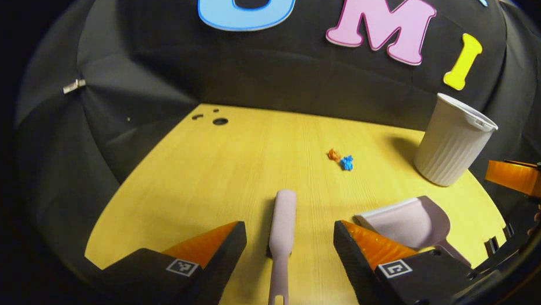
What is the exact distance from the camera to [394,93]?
1.672 feet

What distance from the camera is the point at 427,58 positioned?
363 mm

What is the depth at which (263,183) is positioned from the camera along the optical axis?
0.405 meters

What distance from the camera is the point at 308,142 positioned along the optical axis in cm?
54.5

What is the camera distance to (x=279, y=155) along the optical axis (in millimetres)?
489

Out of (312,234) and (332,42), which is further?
(332,42)

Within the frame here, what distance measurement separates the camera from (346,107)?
1.988 feet

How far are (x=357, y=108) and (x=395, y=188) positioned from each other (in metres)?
0.360

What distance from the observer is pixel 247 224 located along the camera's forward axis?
31.2cm

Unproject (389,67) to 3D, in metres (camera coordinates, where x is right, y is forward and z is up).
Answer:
(0.366, 0.438, 0.300)

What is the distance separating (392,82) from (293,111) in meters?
0.379

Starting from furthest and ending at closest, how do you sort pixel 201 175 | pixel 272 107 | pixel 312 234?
pixel 272 107 > pixel 201 175 > pixel 312 234

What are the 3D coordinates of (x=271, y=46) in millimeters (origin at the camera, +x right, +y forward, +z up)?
(-5, 472, 356)

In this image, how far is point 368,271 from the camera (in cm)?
6.7

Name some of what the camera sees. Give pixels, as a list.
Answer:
- broom (282, 237)

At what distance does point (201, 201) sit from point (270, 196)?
0.144 metres

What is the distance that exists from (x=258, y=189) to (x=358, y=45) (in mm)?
514

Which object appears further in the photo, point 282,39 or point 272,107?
point 272,107
